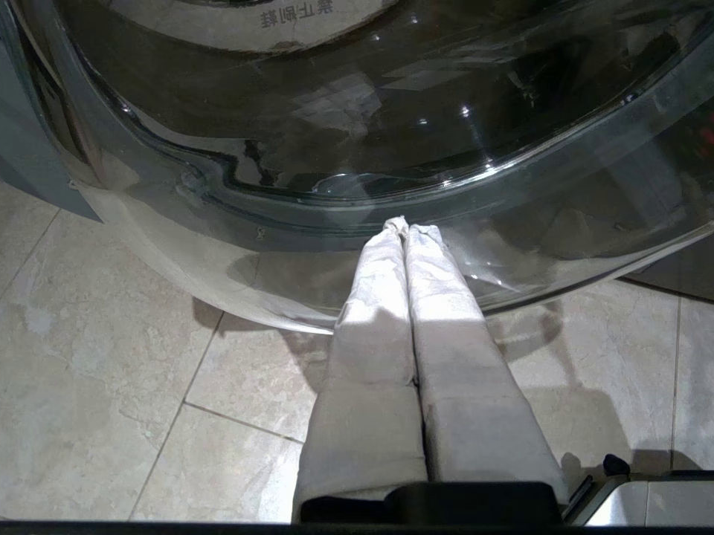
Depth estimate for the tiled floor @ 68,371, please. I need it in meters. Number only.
0.741
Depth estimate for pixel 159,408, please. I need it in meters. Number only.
0.713
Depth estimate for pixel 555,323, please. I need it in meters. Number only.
0.756
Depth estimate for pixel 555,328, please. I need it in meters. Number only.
0.754
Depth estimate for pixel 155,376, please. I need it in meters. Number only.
0.732
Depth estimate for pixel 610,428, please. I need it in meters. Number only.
0.688
